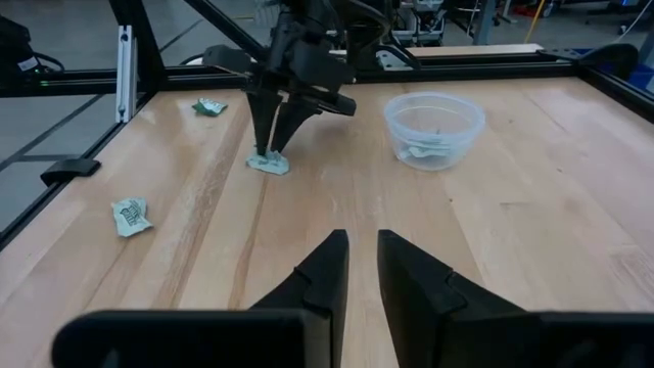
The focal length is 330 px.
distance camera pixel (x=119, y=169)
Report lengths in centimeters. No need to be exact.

39

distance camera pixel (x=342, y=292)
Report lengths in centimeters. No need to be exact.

8

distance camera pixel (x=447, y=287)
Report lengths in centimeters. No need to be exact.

7

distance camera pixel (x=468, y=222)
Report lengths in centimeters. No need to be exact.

30

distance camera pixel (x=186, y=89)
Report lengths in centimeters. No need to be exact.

57

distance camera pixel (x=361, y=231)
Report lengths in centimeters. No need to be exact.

30

